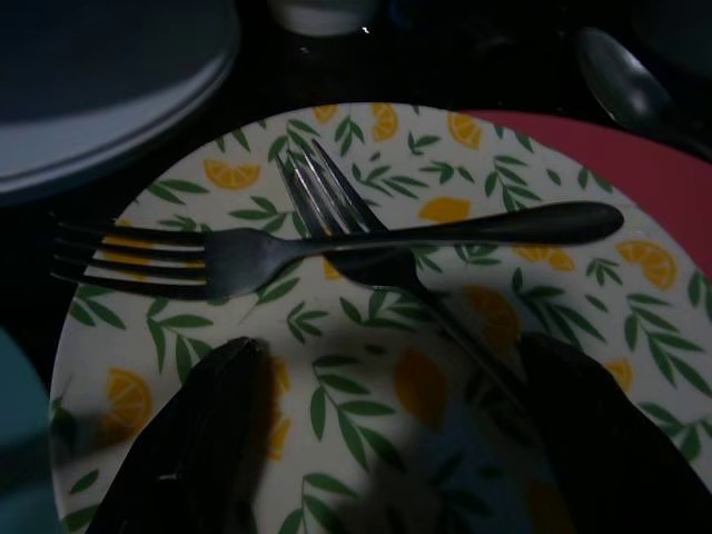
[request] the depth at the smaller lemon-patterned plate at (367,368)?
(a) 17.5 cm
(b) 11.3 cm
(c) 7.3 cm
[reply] (b)
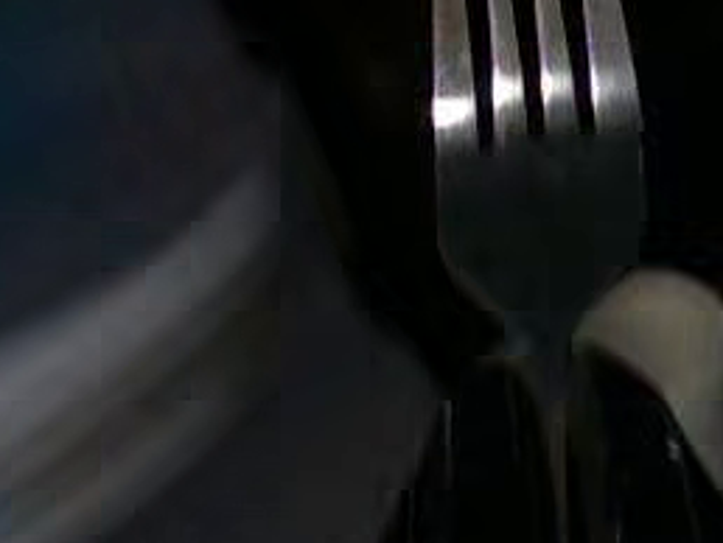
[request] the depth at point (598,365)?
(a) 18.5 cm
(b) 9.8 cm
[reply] (b)
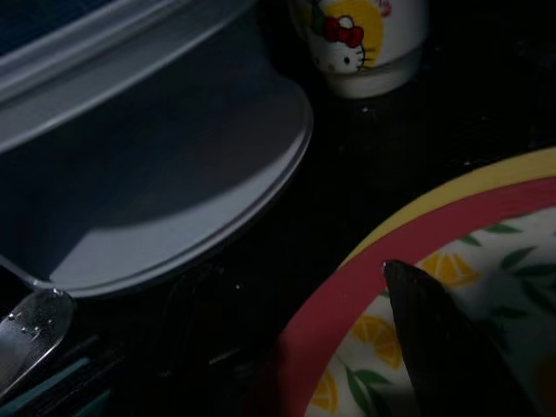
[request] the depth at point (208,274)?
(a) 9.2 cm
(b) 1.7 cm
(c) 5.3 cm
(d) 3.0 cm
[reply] (a)
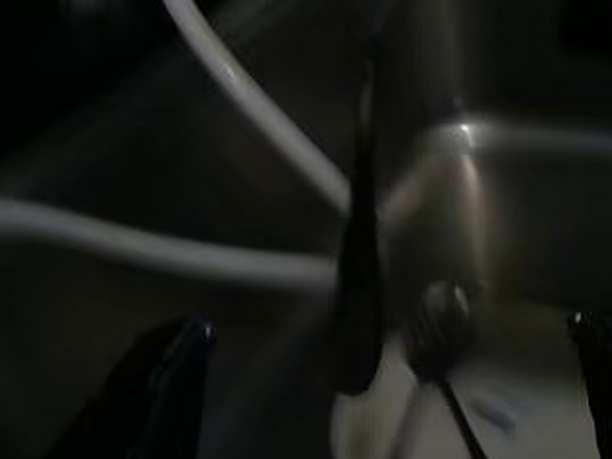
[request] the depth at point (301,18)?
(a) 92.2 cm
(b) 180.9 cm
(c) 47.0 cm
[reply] (c)
